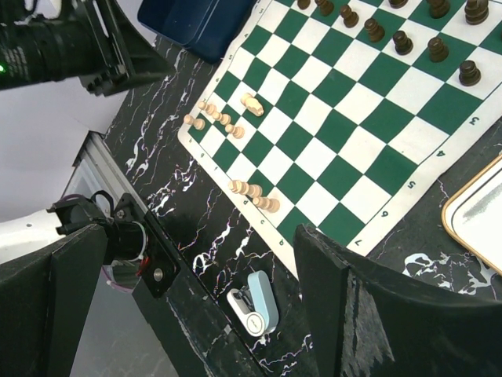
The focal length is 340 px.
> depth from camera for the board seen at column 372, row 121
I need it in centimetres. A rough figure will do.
35 cm
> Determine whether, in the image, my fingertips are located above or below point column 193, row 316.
above
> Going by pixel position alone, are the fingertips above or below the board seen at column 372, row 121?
below
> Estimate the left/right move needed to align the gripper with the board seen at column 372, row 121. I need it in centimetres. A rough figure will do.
17 cm right
